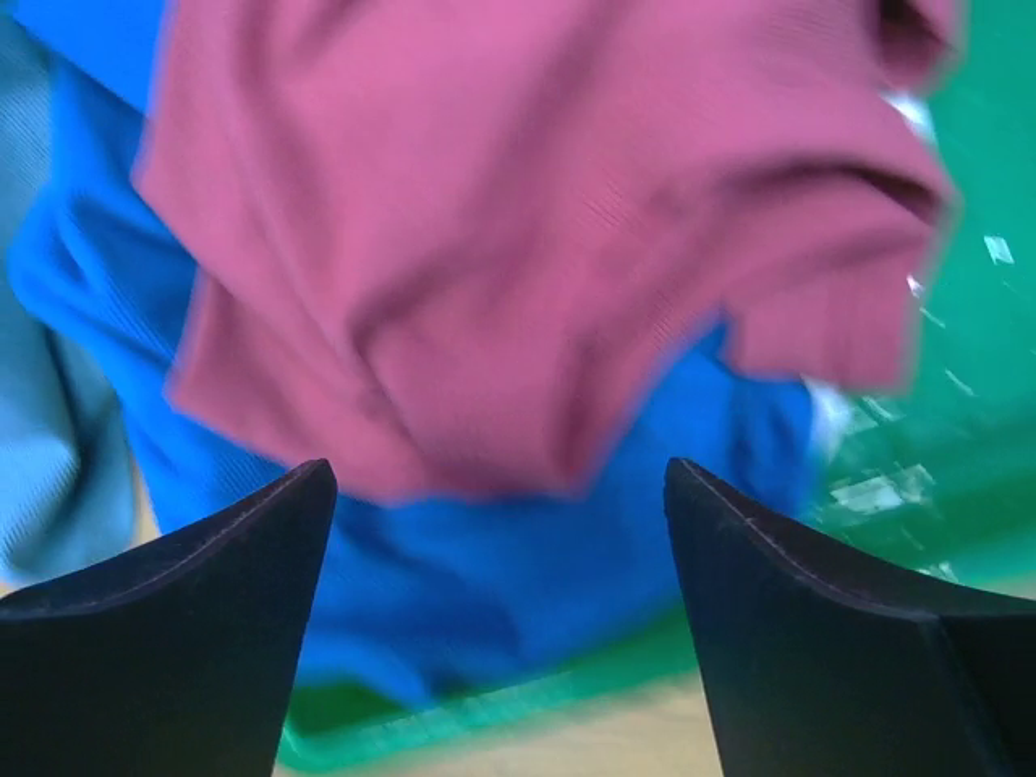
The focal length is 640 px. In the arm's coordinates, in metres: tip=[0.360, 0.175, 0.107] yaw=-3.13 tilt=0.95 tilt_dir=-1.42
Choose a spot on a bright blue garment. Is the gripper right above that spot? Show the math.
Bright blue garment: pixel (444, 594)
Spot straight below the gripper: (500, 474)
Error right in the picture: about -0.024 m
Error up in the picture: about -0.037 m
Picture right, in the arm's axes = (cos(yaw), sin(yaw)) = (cos(-3.13), sin(-3.13)) = (-1.000, -0.012)
Picture up, in the arm's axes = (-sin(yaw), cos(yaw)) = (0.012, -1.000)
Move = error right * picture right + error up * picture up = -0.024 * (-1.000, -0.012) + (-0.037) * (0.012, -1.000) = (0.024, 0.037) m
Target = tip + move = (0.360, 0.175) + (0.024, 0.037) = (0.384, 0.212) m
Distance to move = sqrt(0.024^2 + 0.037^2) = 0.044 m
Lined up (within 0.02 m)? 0.044 >= 0.02, so no
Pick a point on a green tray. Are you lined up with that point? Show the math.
Green tray: pixel (929, 492)
Spot straight below the gripper: (500, 474)
Error right in the picture: about 0.129 m
Error up in the picture: about -0.010 m
Picture right, in the arm's axes = (cos(yaw), sin(yaw)) = (cos(-3.13), sin(-3.13)) = (-1.000, -0.012)
Picture up, in the arm's axes = (-sin(yaw), cos(yaw)) = (0.012, -1.000)
Move = error right * picture right + error up * picture up = 0.129 * (-1.000, -0.012) + (-0.010) * (0.012, -1.000) = (-0.129, 0.008) m
Target = tip + move = (0.360, 0.175) + (-0.129, 0.008) = (0.231, 0.183) m
Distance to move = sqrt((-0.129)^2 + 0.008^2) = 0.129 m
Lined up (within 0.02 m)? 0.129 >= 0.02, so no
